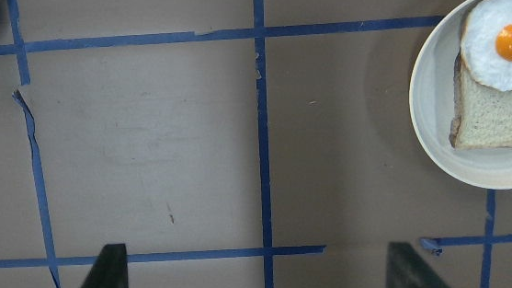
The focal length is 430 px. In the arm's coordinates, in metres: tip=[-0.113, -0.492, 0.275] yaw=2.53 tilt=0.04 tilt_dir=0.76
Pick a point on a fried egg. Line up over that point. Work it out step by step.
Fried egg: at (486, 40)
Spot straight below the gripper: (236, 114)
Gap right in the image ≈ 0.231 m
Gap up in the image ≈ 0.073 m
Image right, in the arm's axes = (cos(yaw), sin(yaw)) = (cos(2.53), sin(2.53)) = (-0.819, 0.574)
Image up, in the arm's axes = (-sin(yaw), cos(yaw)) = (-0.574, -0.819)
Move = gap right × image right + gap up × image up = 0.231 × (-0.819, 0.574) + 0.073 × (-0.574, -0.819) = (-0.231, 0.073) m
New position = tip + move = (-0.113, -0.492) + (-0.231, 0.073) = (-0.344, -0.419) m
Distance to move = √((-0.231)² + 0.073²) = 0.242 m
Lined up before the move (within 0.02 m)? 0.242 ≥ 0.02, so no
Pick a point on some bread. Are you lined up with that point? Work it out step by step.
Bread: at (482, 122)
Spot straight below the gripper: (236, 114)
Gap right in the image ≈ 0.240 m
Gap up in the image ≈ -0.008 m
Image right, in the arm's axes = (cos(yaw), sin(yaw)) = (cos(2.53), sin(2.53)) = (-0.819, 0.574)
Image up, in the arm's axes = (-sin(yaw), cos(yaw)) = (-0.574, -0.819)
Move = gap right × image right + gap up × image up = 0.240 × (-0.819, 0.574) + (-0.008) × (-0.574, -0.819) = (-0.192, 0.144) m
New position = tip + move = (-0.113, -0.492) + (-0.192, 0.144) = (-0.305, -0.348) m
Distance to move = √((-0.192)² + 0.144²) = 0.240 m
Lined up (within 0.02 m)? 0.240 ≥ 0.02, so no
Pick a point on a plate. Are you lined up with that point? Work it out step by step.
Plate: at (486, 167)
Spot straight below the gripper: (236, 114)
Gap right in the image ≈ 0.255 m
Gap up in the image ≈ -0.058 m
Image right, in the arm's axes = (cos(yaw), sin(yaw)) = (cos(2.53), sin(2.53)) = (-0.819, 0.574)
Image up, in the arm's axes = (-sin(yaw), cos(yaw)) = (-0.574, -0.819)
Move = gap right × image right + gap up × image up = 0.255 × (-0.819, 0.574) + (-0.058) × (-0.574, -0.819) = (-0.176, 0.194) m
New position = tip + move = (-0.113, -0.492) + (-0.176, 0.194) = (-0.289, -0.298) m
Distance to move = √((-0.176)² + 0.194²) = 0.262 m
Lined up (within 0.02 m)? 0.262 ≥ 0.02, so no
